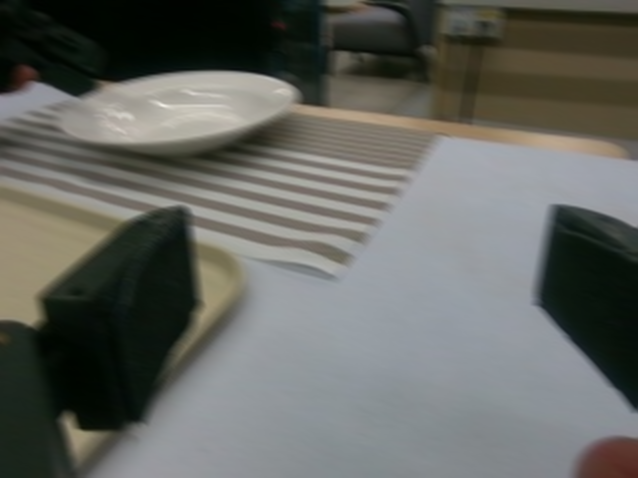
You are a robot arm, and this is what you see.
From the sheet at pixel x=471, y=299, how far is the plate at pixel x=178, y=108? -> The distance is about 380 millimeters.
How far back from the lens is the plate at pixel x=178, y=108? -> Roughly 472 millimeters.
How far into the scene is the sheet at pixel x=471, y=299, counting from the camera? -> 223 millimeters from the camera.
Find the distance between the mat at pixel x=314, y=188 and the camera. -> Roughly 333 millimeters from the viewpoint.
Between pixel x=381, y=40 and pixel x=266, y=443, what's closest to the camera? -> Pixel x=266, y=443 is the nearer one.
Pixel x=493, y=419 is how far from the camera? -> Estimated at 166 millimeters.
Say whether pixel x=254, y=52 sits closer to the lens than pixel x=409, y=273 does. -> No.
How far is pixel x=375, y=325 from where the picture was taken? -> Somewhere near 211 millimeters.
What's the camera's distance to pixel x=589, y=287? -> Roughly 82 millimeters.
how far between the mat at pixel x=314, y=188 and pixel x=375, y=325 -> 150 millimeters or so.
